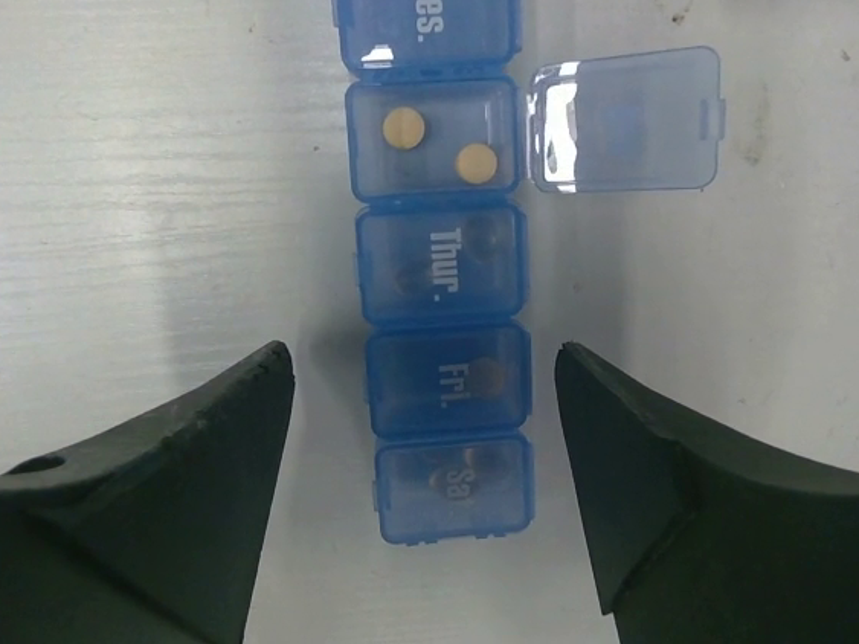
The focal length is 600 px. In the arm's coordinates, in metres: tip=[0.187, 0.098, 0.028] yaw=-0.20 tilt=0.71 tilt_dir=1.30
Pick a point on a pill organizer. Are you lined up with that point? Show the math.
Pill organizer: at (461, 487)
Going straight down, the gripper lands at: (425, 355)
Offset right in the image ~ 0.008 m
Offset up in the image ~ -0.031 m
Image right, in the arm's axes = (cos(yaw), sin(yaw)) = (cos(-0.20), sin(-0.20)) = (0.980, -0.199)
Image up, in the arm's axes = (-sin(yaw), cos(yaw)) = (0.199, 0.980)
Move = offset right * image right + offset up * image up = 0.008 * (0.980, -0.199) + (-0.031) * (0.199, 0.980) = (0.002, -0.032) m
Goal = tip + move = (0.187, 0.098) + (0.002, -0.032) = (0.189, 0.066) m
Length of the move = sqrt(0.002**2 + (-0.032)**2) = 0.032 m
Lined up (within 0.02 m)? 0.032 >= 0.02, so no
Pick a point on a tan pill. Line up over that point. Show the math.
Tan pill: at (403, 128)
Going straight down, the gripper lands at: (425, 355)
Offset right in the image ~ -0.006 m
Offset up in the image ~ 0.054 m
Image right, in the arm's axes = (cos(yaw), sin(yaw)) = (cos(-0.20), sin(-0.20)) = (0.980, -0.199)
Image up, in the arm's axes = (-sin(yaw), cos(yaw)) = (0.199, 0.980)
Move = offset right * image right + offset up * image up = -0.006 * (0.980, -0.199) + 0.054 * (0.199, 0.980) = (0.005, 0.054) m
Goal = tip + move = (0.187, 0.098) + (0.005, 0.054) = (0.192, 0.152) m
Length of the move = sqrt(0.005**2 + 0.054**2) = 0.054 m
Lined up before moving (within 0.02 m)? 0.054 >= 0.02, so no
